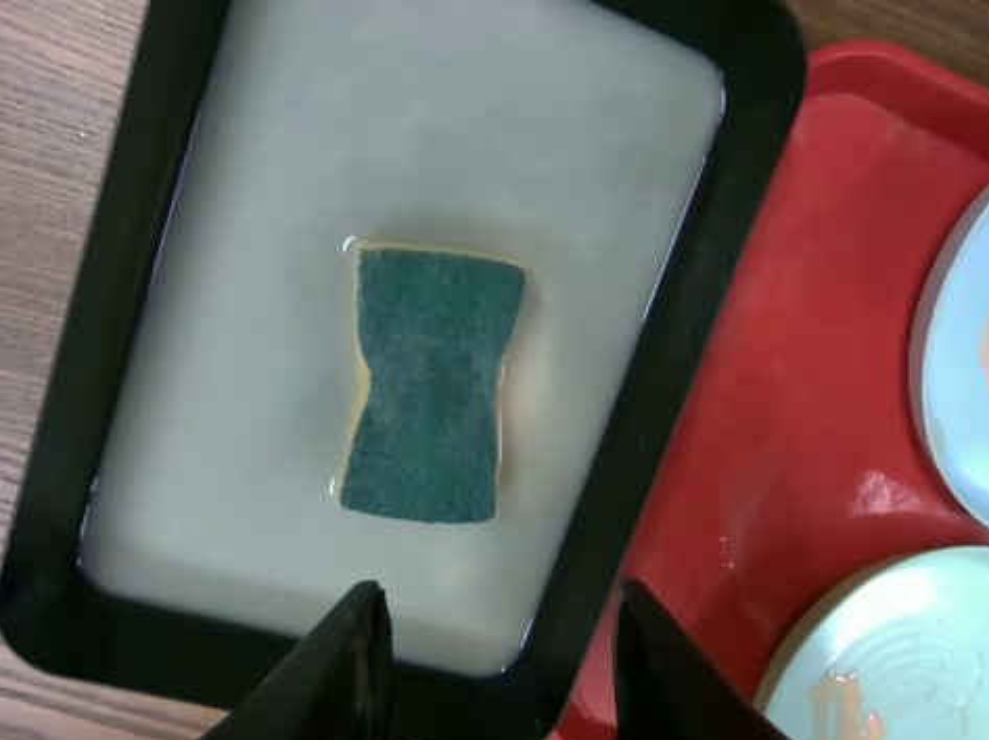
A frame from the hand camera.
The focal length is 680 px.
<question>From this vantage point, how far off is the green sponge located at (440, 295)?</question>
<answer>About 215 millimeters</answer>
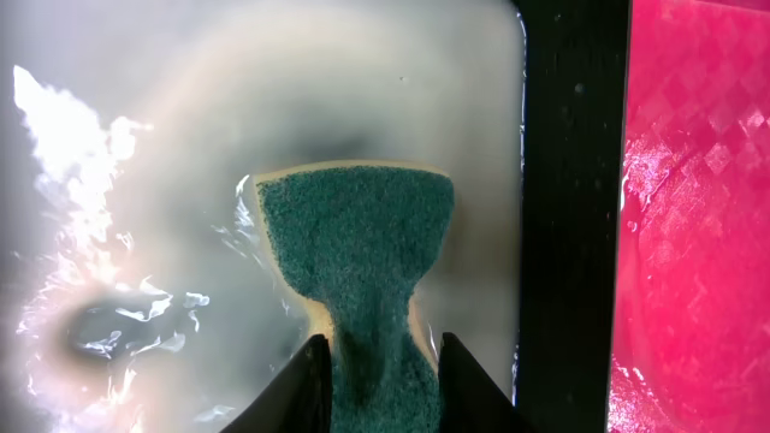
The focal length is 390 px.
<question>From this vantage point, how far off is the sponge?</question>
<answer>About 99 millimeters</answer>
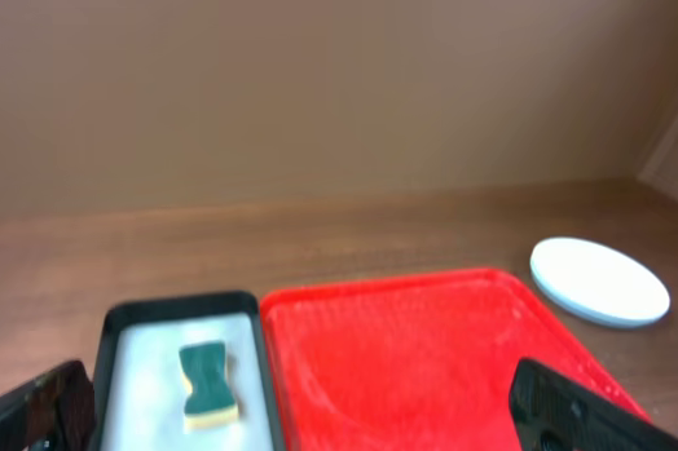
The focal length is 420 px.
<question>From this vantage point, how far off is the sponge?</question>
<answer>About 428 millimeters</answer>
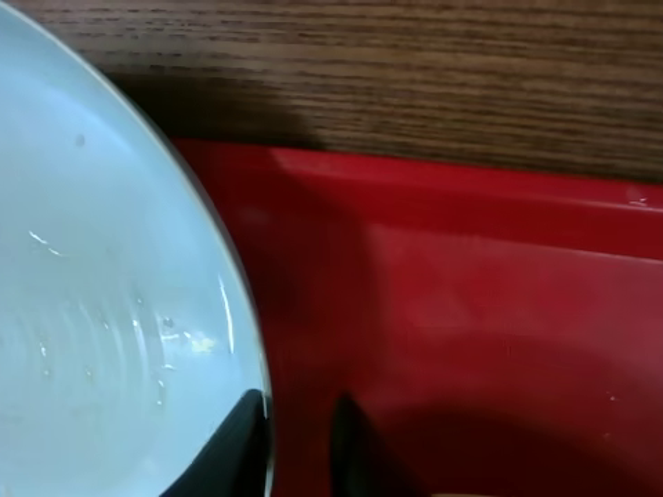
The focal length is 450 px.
<question>From this vantage point, how far off is the red tray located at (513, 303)?</question>
<answer>About 106 millimeters</answer>
